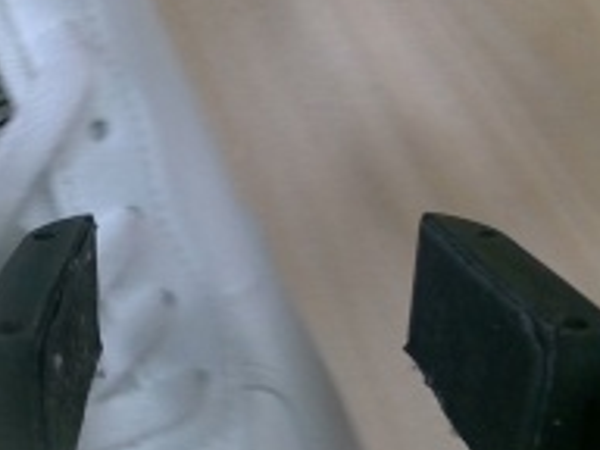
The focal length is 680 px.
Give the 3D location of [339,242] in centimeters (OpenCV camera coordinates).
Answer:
(1.0, 0.5, 19.8)

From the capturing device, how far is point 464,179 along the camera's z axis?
20.3cm

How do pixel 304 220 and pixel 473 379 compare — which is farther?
pixel 304 220

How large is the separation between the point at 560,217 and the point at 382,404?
0.235ft

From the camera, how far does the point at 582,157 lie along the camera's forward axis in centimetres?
20.5

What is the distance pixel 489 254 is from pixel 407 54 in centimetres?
13.4

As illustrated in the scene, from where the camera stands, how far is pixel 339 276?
19.5 cm

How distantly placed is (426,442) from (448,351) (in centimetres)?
9.2

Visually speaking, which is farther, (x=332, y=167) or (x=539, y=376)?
(x=332, y=167)

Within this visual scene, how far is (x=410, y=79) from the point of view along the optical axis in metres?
0.21

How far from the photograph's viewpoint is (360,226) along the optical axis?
199mm

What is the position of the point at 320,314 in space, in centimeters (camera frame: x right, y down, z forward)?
(0.5, 2.5, 19.1)

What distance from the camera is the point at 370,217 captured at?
0.656 ft

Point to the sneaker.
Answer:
(51,164)

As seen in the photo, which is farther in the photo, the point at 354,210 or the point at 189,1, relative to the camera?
the point at 189,1

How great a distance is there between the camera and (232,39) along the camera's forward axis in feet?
0.71

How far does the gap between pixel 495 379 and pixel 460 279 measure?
0.55 inches

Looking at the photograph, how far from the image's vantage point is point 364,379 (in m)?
0.19
